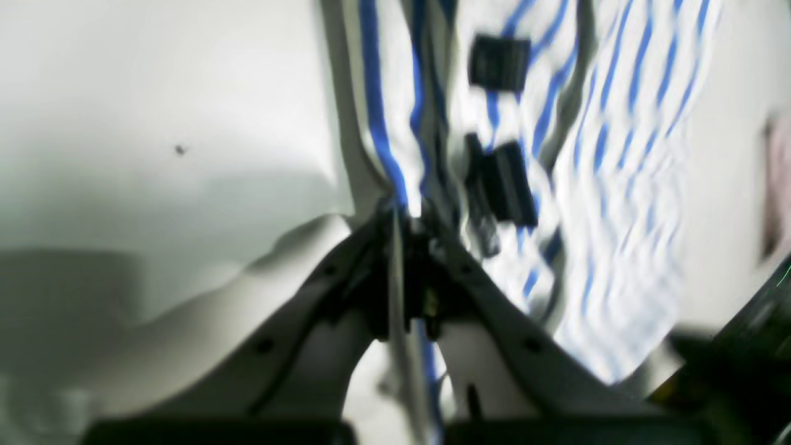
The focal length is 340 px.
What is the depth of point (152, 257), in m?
0.103
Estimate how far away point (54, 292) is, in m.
0.093
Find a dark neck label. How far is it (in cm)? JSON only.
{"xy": [500, 62], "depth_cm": 14.1}
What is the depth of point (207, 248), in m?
0.110
